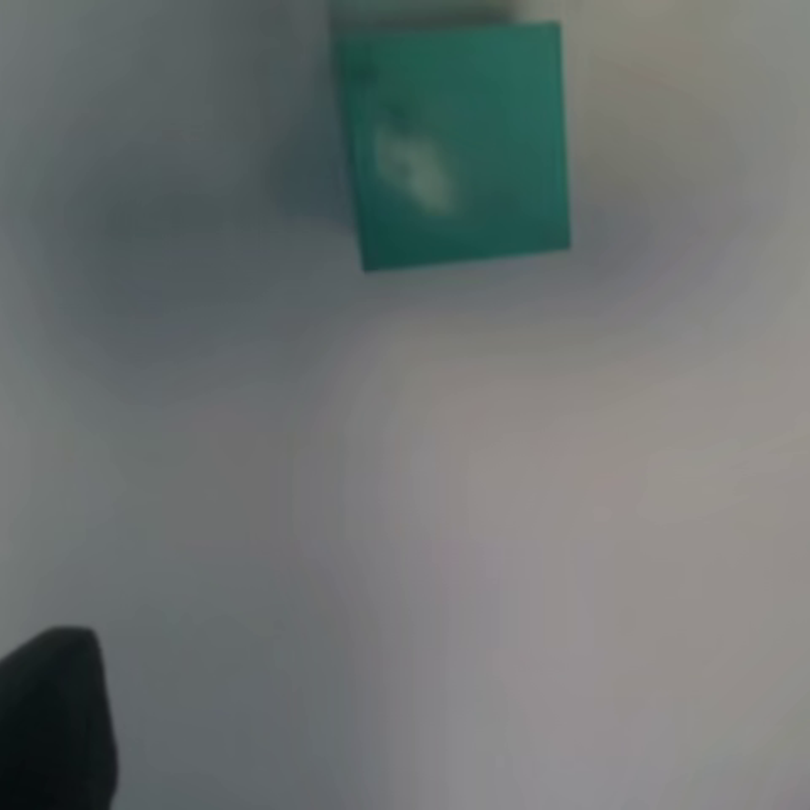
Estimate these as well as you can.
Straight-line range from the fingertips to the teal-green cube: 101 millimeters.
